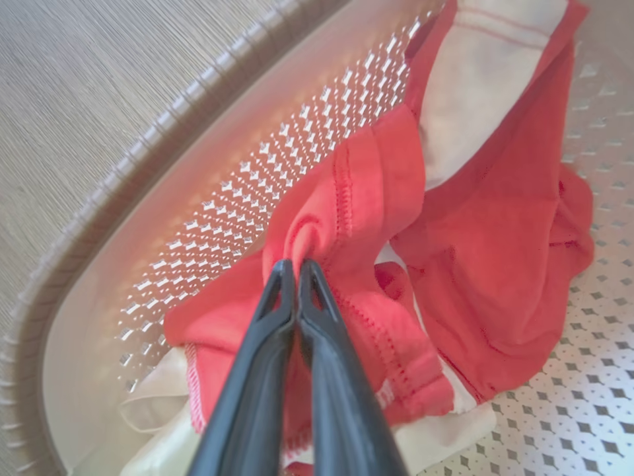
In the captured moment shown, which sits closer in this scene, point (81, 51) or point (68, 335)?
point (68, 335)

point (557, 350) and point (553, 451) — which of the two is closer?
point (553, 451)

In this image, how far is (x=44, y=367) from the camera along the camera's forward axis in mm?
120

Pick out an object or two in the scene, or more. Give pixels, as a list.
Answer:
- red clothing [483,264]
- perforated basket wall [230,205]

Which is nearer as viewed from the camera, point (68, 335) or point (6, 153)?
point (68, 335)

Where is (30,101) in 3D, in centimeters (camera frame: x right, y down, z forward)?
(-26.9, -12.8, 28.5)

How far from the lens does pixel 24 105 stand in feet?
0.935

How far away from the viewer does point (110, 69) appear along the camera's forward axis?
0.281m

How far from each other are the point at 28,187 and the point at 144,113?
13.1 centimetres

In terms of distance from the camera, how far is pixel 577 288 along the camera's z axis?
0.674 feet

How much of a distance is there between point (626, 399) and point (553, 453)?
46 mm

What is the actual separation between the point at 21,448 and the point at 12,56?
355 mm

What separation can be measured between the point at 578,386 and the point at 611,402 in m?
0.017

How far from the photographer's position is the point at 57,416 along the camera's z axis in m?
0.126

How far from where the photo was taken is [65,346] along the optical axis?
0.418 feet

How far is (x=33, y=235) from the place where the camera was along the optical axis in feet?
0.940

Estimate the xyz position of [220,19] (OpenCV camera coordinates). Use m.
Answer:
(-0.087, -0.195, 0.278)

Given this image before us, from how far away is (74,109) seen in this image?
0.929 ft
